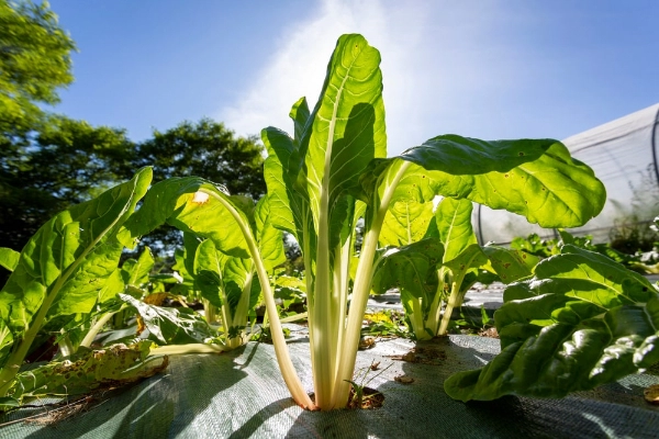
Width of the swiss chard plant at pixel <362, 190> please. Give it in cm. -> 50.8
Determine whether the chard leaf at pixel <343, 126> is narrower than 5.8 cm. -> no
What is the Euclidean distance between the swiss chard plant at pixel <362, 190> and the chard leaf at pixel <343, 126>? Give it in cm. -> 8.6
